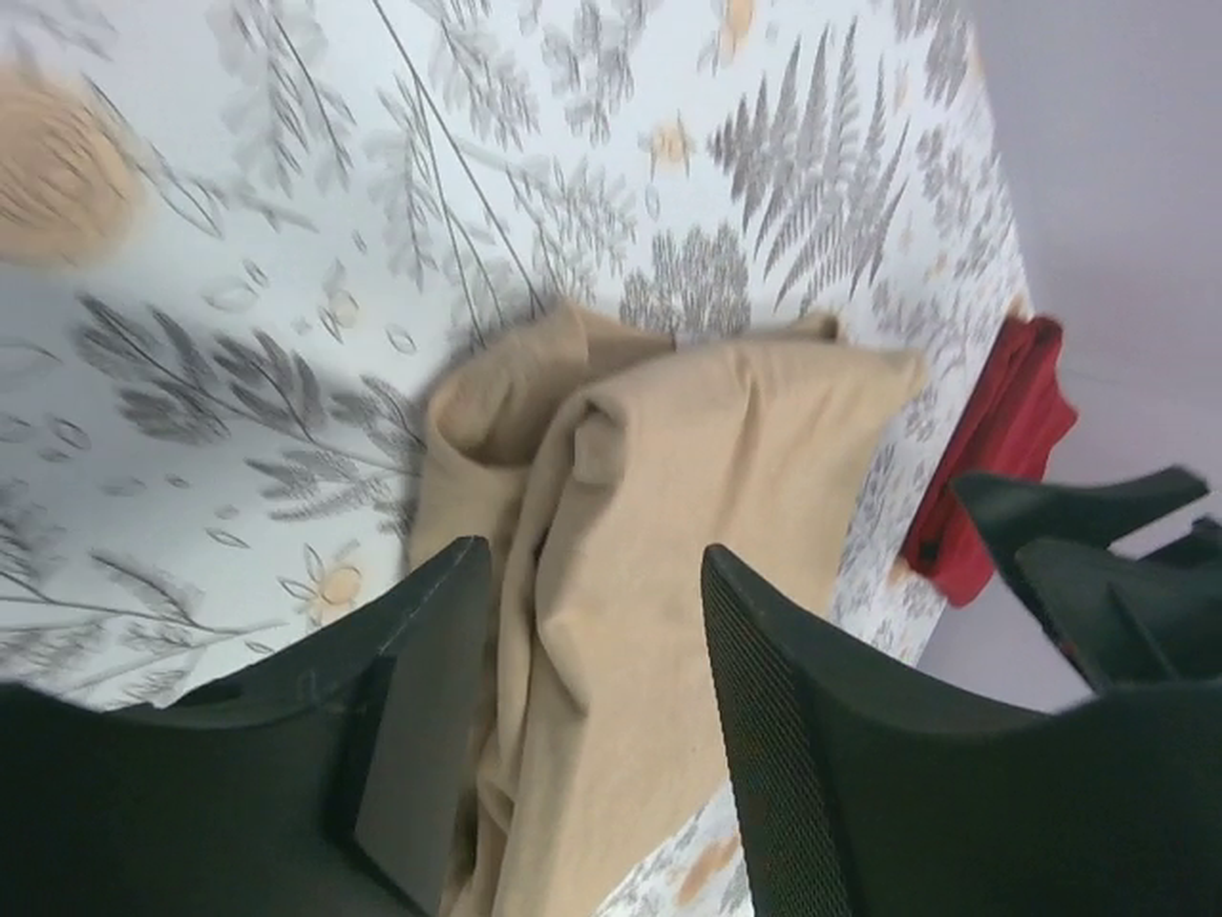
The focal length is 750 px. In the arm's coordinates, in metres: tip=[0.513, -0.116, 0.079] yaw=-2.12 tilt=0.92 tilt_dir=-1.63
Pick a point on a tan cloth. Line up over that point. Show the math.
Tan cloth: pixel (739, 440)
Spot straight below the gripper: (431, 475)
Gap right in the image ≈ 0.102 m
Gap up in the image ≈ -0.021 m, ignoring height (the point only appears above the landing spot because of the viewpoint)
Image right, in the arm's axes = (cos(yaw), sin(yaw)) = (cos(-2.12), sin(-2.12)) = (-0.522, -0.853)
Image up, in the arm's axes = (-sin(yaw), cos(yaw)) = (0.853, -0.522)
Move = gap right × image right + gap up × image up = 0.102 × (-0.522, -0.853) + (-0.021) × (0.853, -0.522) = (-0.071, -0.076) m
New position = tip + move = (0.513, -0.116) + (-0.071, -0.076) = (0.442, -0.192) m
Distance to move = √((-0.071)² + (-0.076)²) = 0.104 m
Already lined up (within 0.02 m)? 0.104 ≥ 0.02, so no
